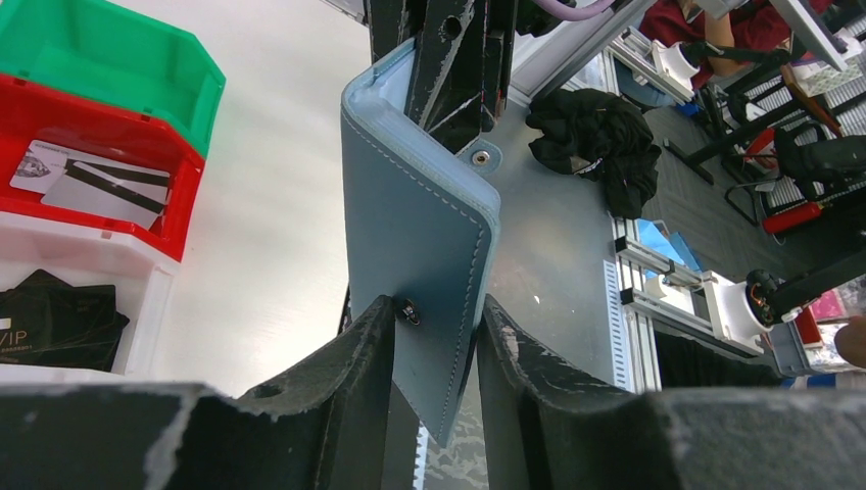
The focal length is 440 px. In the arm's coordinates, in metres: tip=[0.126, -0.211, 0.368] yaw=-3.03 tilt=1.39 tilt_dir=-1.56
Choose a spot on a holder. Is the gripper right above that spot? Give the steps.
Holder: pixel (414, 226)
Where the gripper would land: (255, 414)
Gap right in the image: about -0.022 m (measured parallel to the ground, though from here the point appears right of the landing spot)
Gap up in the image: about 0.008 m
Image right, in the arm's axes = (cos(yaw), sin(yaw)) = (cos(-3.03), sin(-3.03)) = (-0.994, -0.111)
Image up, in the arm's axes = (-sin(yaw), cos(yaw)) = (0.111, -0.994)
Move = gap right * image right + gap up * image up = -0.022 * (-0.994, -0.111) + 0.008 * (0.111, -0.994) = (0.023, -0.006) m
Target = tip + move = (0.126, -0.211) + (0.023, -0.006) = (0.149, -0.217) m
Length of the move = sqrt(0.023^2 + (-0.006)^2) = 0.024 m
Lined up (within 0.02 m)? 0.024 >= 0.02, so no
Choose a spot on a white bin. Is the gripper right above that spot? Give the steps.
White bin: pixel (77, 246)
Where the gripper would land: (255, 414)
Gap right in the image: about -0.170 m
Gap up in the image: about 0.115 m
Image right, in the arm's axes = (cos(yaw), sin(yaw)) = (cos(-3.03), sin(-3.03)) = (-0.994, -0.111)
Image up, in the arm's axes = (-sin(yaw), cos(yaw)) = (0.111, -0.994)
Move = gap right * image right + gap up * image up = -0.170 * (-0.994, -0.111) + 0.115 * (0.111, -0.994) = (0.182, -0.095) m
Target = tip + move = (0.126, -0.211) + (0.182, -0.095) = (0.308, -0.306) m
Length of the move = sqrt(0.182^2 + (-0.095)^2) = 0.205 m
Lined up (within 0.02 m)? 0.205 >= 0.02, so no
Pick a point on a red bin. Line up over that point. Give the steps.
Red bin: pixel (62, 107)
Where the gripper would land: (255, 414)
Gap right in the image: about -0.216 m
Gap up in the image: about 0.236 m
Image right, in the arm's axes = (cos(yaw), sin(yaw)) = (cos(-3.03), sin(-3.03)) = (-0.994, -0.111)
Image up, in the arm's axes = (-sin(yaw), cos(yaw)) = (0.111, -0.994)
Move = gap right * image right + gap up * image up = -0.216 * (-0.994, -0.111) + 0.236 * (0.111, -0.994) = (0.241, -0.211) m
Target = tip + move = (0.126, -0.211) + (0.241, -0.211) = (0.367, -0.422) m
Length of the move = sqrt(0.241^2 + (-0.211)^2) = 0.320 m
Lined up already (within 0.02 m)? 0.320 >= 0.02, so no
